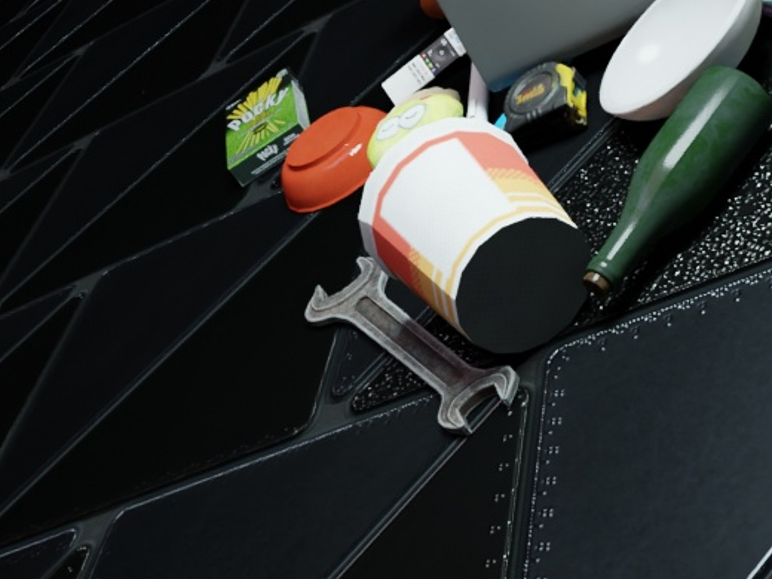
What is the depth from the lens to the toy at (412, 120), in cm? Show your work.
Edges: (365, 149), (460, 96)
Real size parallel to the image plane ≈ 9.1 cm
Size in pixels = √((460 − 365)² + (149 − 96)²) = 109 px
Focal length ≈ 1360 px
Depth = focal length × real size / size in pixels = 1360 × 9.1 / 109 = 113.5 cm
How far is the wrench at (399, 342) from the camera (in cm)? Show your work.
Edges: (309, 299), (473, 429)
Real size parallel to the image plane ≈ 14.3 cm
Size in pixels = √((473 − 309)² + (429 − 299)²) = 209 px
Depth = focal length × real size / size in pixels = 1360 × 14.3 / 209 = 93.1 cm
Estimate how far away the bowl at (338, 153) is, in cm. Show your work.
Edges: (332, 110), (332, 205)
Real size parallel to the image plane ≈ 8.4 cm
Size in pixels = 205 − 110 = 95 px
Depth = focal length × real size / size in pixels = 1360 × 8.4 / 95 = 120.3 cm
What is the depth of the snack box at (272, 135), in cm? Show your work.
Edges: (226, 159), (306, 102)
Real size parallel to the image plane ≈ 9.8 cm
Size in pixels = √((306 − 226)² + (159 − 102)²) = 98 px
Depth = focal length × real size / size in pixels = 1360 × 9.8 / 98 = 136.0 cm
